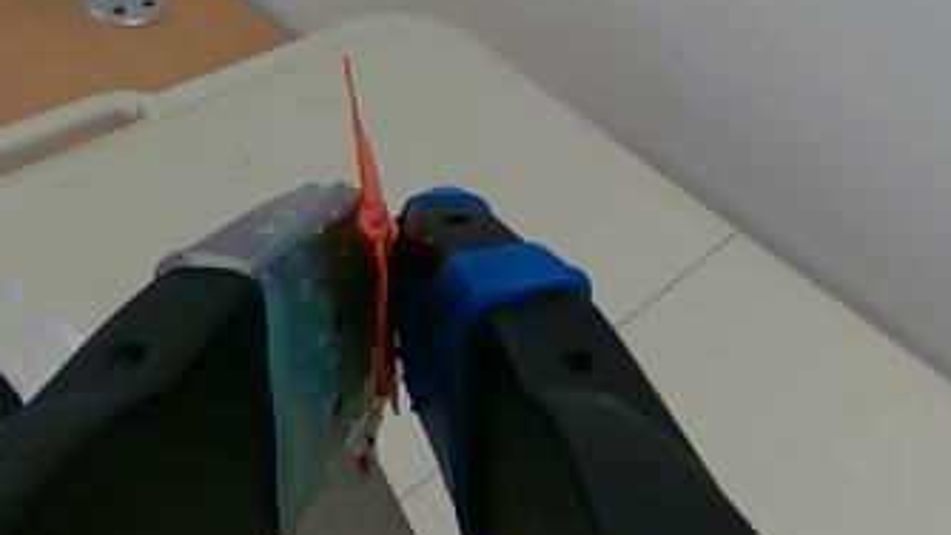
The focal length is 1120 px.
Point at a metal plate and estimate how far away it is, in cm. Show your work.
Position in the image: (121, 4)
Edge pixels: (83, 4), (163, 4)
Apparent size = 163 - 83 = 80 px
Physical size ≈ 7.1 cm
Depth = focal length · physical size / apparent size = 1120 · 7.1 / 80 = 99.4 cm
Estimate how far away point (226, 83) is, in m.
0.633
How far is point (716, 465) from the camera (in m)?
0.521
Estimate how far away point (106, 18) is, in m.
1.009
